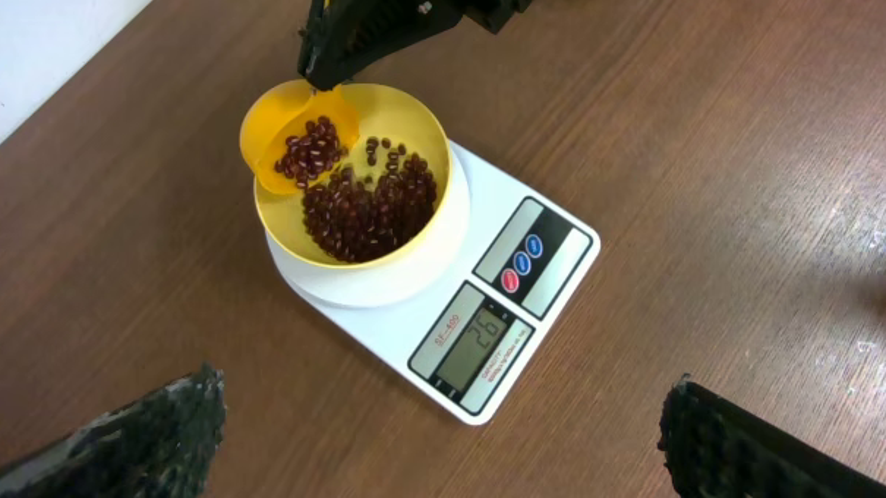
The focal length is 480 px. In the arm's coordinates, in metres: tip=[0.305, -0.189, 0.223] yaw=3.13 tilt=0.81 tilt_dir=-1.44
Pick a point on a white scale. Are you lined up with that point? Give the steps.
White scale: pixel (457, 336)
Where the gripper would land, going straight down: (495, 406)
Gap right in the picture: about -0.023 m
Gap up in the picture: about 0.043 m
Picture right, in the arm's axes = (cos(yaw), sin(yaw)) = (cos(3.13), sin(3.13)) = (-1.000, 0.012)
Picture up, in the arm's axes = (-sin(yaw), cos(yaw)) = (-0.012, -1.000)
Move = gap right * picture right + gap up * picture up = -0.023 * (-1.000, 0.012) + 0.043 * (-0.012, -1.000) = (0.022, -0.043) m
Target = tip + move = (0.305, -0.189) + (0.022, -0.043) = (0.327, -0.232) m
Length of the move = sqrt(0.022^2 + (-0.043)^2) = 0.048 m
Lined up (within 0.02 m)? 0.048 >= 0.02, so no
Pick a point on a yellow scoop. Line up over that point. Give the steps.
Yellow scoop: pixel (292, 107)
Where the gripper would land, going straight down: (495, 406)
Gap right in the picture: about -0.095 m
Gap up in the picture: about 0.141 m
Picture right, in the arm's axes = (cos(yaw), sin(yaw)) = (cos(3.13), sin(3.13)) = (-1.000, 0.012)
Picture up, in the arm's axes = (-sin(yaw), cos(yaw)) = (-0.012, -1.000)
Move = gap right * picture right + gap up * picture up = -0.095 * (-1.000, 0.012) + 0.141 * (-0.012, -1.000) = (0.093, -0.142) m
Target = tip + move = (0.305, -0.189) + (0.093, -0.142) = (0.398, -0.331) m
Length of the move = sqrt(0.093^2 + (-0.142)^2) = 0.170 m
Lined up before the move (within 0.02 m)? 0.170 >= 0.02, so no
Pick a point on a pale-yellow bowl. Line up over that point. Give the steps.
Pale-yellow bowl: pixel (396, 117)
Where the gripper would land, going straight down: (495, 406)
Gap right in the picture: about -0.059 m
Gap up in the picture: about 0.177 m
Picture right, in the arm's axes = (cos(yaw), sin(yaw)) = (cos(3.13), sin(3.13)) = (-1.000, 0.012)
Picture up, in the arm's axes = (-sin(yaw), cos(yaw)) = (-0.012, -1.000)
Move = gap right * picture right + gap up * picture up = -0.059 * (-1.000, 0.012) + 0.177 * (-0.012, -1.000) = (0.057, -0.178) m
Target = tip + move = (0.305, -0.189) + (0.057, -0.178) = (0.362, -0.367) m
Length of the move = sqrt(0.057^2 + (-0.178)^2) = 0.187 m
Lined up before the move (within 0.02 m)? 0.187 >= 0.02, so no
